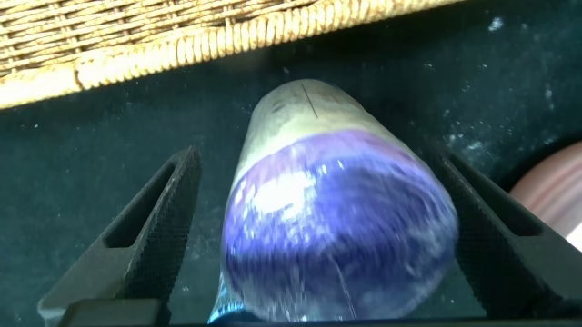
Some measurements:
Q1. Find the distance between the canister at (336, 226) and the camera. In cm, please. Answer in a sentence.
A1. The distance from the camera to the canister at (336, 226) is 7.1 centimetres.

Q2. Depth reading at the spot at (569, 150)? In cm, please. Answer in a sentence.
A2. In this image, the depth of the spot at (569, 150) is roughly 16.5 centimetres.

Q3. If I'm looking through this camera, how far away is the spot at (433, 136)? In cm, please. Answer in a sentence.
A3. The camera sees the spot at (433, 136) at a depth of 18.5 centimetres.

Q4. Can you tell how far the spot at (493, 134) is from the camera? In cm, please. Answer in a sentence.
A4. Relative to the camera, the spot at (493, 134) sits at a depth of 18.6 centimetres.

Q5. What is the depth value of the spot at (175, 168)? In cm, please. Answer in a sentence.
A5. Along the camera's viewing axis, the spot at (175, 168) is 10.2 centimetres out.

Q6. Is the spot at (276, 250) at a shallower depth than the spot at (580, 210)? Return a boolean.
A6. True

